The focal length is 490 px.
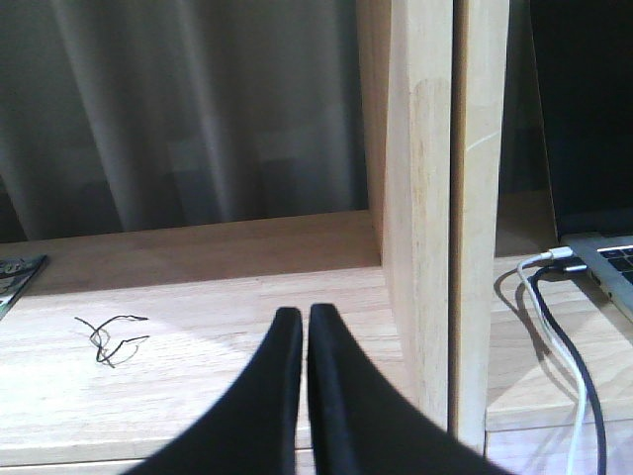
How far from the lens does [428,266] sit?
0.819ft

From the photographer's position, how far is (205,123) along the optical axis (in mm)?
602

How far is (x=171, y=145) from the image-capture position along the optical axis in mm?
622

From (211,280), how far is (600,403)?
321 mm

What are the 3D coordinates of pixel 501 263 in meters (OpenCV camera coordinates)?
(0.175, 0.043, 0.439)

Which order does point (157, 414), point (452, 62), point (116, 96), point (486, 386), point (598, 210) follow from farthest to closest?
point (116, 96) > point (598, 210) > point (157, 414) > point (486, 386) > point (452, 62)

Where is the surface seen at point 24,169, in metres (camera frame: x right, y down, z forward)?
(-0.362, -0.060, 0.635)

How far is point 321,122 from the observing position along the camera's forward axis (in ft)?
1.980

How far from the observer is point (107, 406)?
33.6 centimetres

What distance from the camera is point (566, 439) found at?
30.6 centimetres

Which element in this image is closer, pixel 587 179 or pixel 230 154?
pixel 587 179

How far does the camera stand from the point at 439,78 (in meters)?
0.212

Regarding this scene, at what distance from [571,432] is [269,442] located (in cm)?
31.1

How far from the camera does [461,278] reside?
0.256m

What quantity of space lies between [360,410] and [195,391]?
0.964 feet

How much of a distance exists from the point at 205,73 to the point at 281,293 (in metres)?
0.293

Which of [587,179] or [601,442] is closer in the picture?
[601,442]
